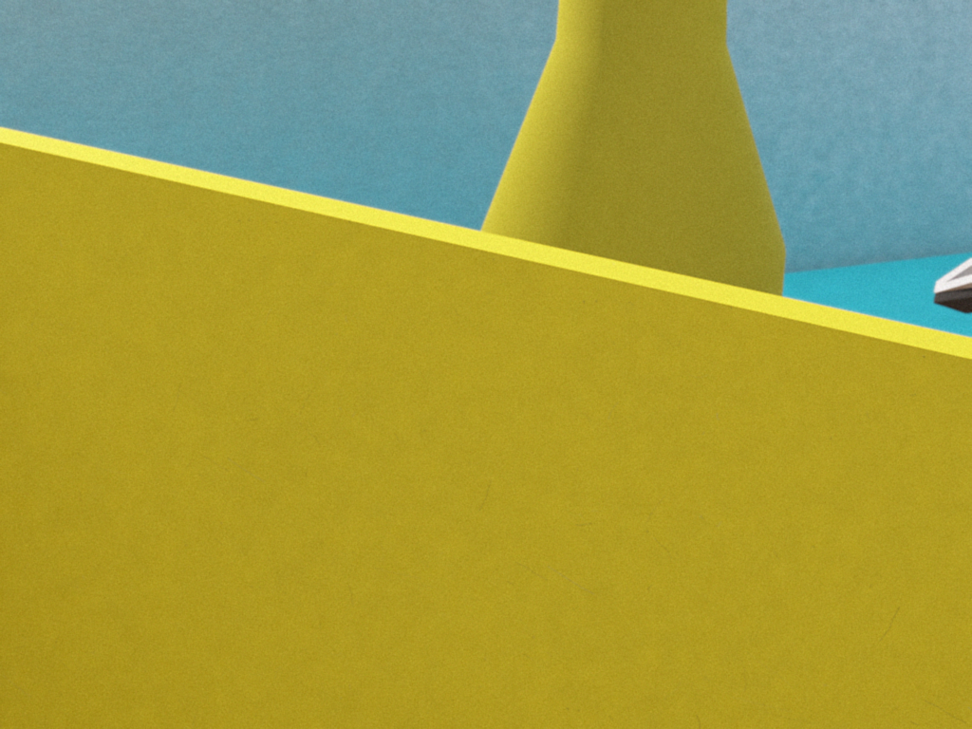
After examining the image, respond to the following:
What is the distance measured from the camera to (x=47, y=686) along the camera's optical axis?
30.7 centimetres

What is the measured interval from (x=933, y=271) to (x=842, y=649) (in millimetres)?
2922

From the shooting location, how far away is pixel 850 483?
20.1 cm

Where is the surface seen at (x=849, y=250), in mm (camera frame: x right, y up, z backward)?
(630, 198, -3035)

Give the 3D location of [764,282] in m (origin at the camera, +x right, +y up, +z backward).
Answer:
(0.052, 0.015, -0.326)

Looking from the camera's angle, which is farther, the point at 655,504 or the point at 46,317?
the point at 46,317

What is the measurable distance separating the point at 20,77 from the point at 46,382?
2.228 meters

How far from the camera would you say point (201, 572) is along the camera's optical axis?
0.273 meters

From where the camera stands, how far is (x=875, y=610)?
203 millimetres

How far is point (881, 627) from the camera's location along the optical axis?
0.203 m

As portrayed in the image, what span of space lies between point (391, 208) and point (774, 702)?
248.5 cm

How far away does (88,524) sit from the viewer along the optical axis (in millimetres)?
287

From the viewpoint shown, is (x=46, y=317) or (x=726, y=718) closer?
(x=726, y=718)

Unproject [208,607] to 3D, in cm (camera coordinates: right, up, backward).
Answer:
(-4.4, -3.8, -27.5)

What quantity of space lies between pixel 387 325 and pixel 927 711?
8.6 centimetres

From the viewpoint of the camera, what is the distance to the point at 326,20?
8.334ft

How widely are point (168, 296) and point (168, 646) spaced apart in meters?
0.061

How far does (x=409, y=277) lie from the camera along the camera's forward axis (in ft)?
0.760

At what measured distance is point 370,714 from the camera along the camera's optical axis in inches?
10.21

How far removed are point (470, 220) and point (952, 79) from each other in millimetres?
906
